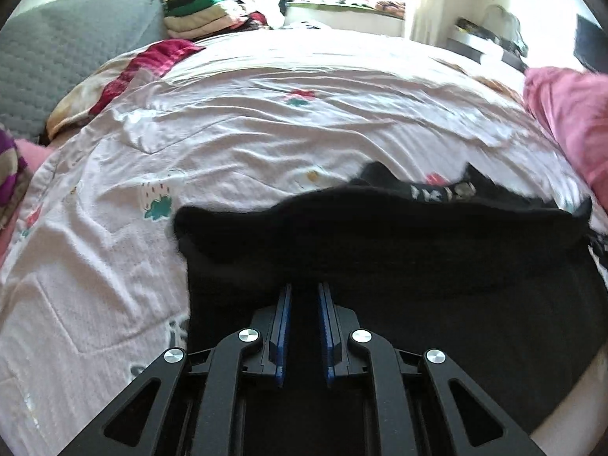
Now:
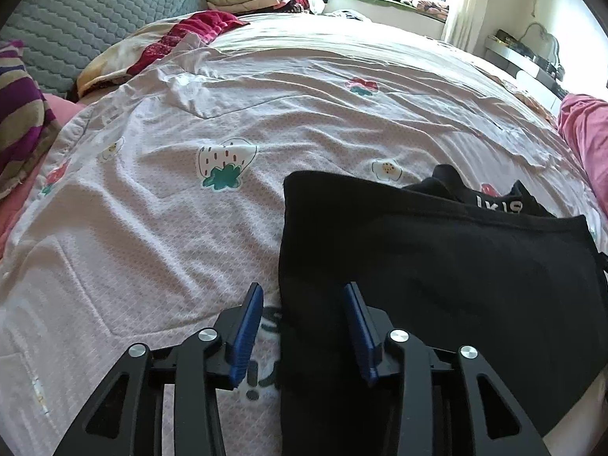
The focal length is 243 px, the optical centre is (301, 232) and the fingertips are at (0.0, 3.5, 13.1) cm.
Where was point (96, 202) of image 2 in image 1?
[62, 241]
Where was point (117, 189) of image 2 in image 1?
[78, 228]
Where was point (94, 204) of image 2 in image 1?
[61, 242]
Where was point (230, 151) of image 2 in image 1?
[164, 183]
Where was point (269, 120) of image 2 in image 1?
[201, 148]
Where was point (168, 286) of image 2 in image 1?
[117, 307]
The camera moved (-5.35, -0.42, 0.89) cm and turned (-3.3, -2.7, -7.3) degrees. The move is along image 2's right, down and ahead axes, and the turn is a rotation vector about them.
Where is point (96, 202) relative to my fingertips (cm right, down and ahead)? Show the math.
Match in image 1: (62, 241)
Lens distortion: too large to triangulate
Depth by eye ≈ 16.0 cm
Right of the camera ≈ -18.7 cm
Down from the camera ≈ -2.8 cm
Offset = (right, down, depth) − fingertips = (-18.7, -2.8, 16.0) − (0.0, 3.5, 13.1) = (-18.7, -6.3, 2.9) cm
Would the fingertips close on that exact spot? no
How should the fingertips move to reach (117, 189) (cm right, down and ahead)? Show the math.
Match in image 1: (78, 228)
Lens distortion: too large to triangulate
Depth by eye ≈ 17.6 cm
Right of the camera ≈ -17.2 cm
Down from the camera ≈ -4.0 cm
Offset = (right, down, depth) − fingertips = (-17.2, -4.0, 17.6) − (0.0, 3.5, 13.1) = (-17.2, -7.5, 4.5) cm
Would the fingertips close on that exact spot? no
